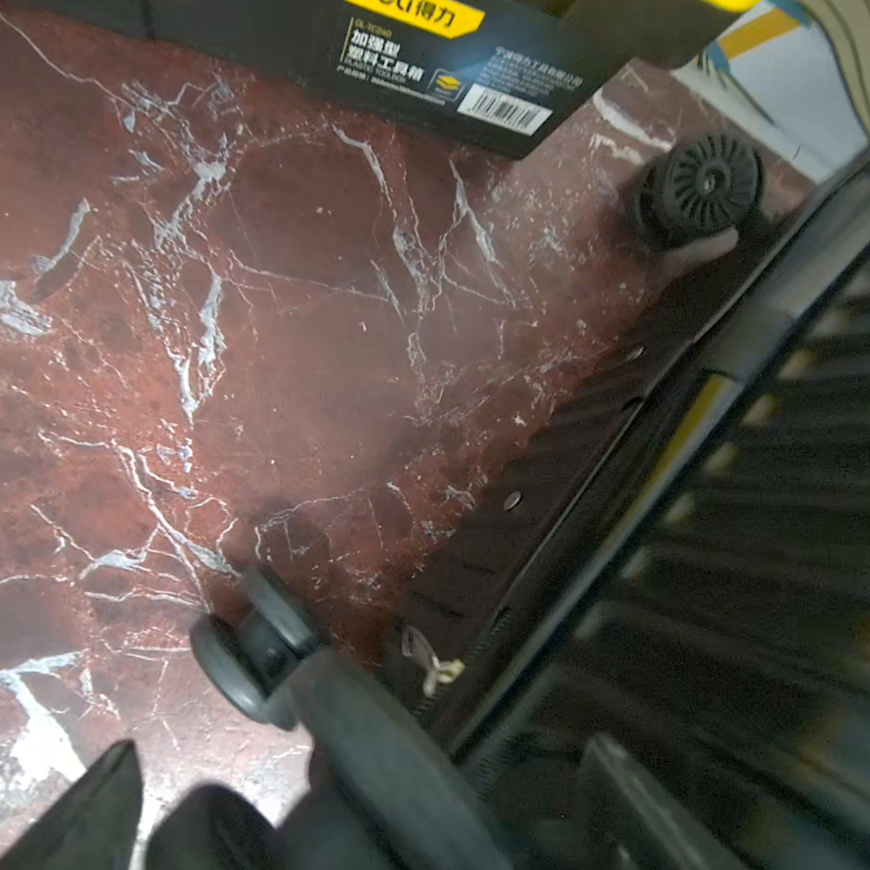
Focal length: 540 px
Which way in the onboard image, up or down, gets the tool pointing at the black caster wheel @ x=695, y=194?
up
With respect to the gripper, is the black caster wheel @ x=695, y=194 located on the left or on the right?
right
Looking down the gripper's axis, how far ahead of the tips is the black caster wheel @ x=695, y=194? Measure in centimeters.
26 centimeters
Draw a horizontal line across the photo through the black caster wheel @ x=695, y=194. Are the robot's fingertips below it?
yes
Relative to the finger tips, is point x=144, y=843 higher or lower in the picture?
lower
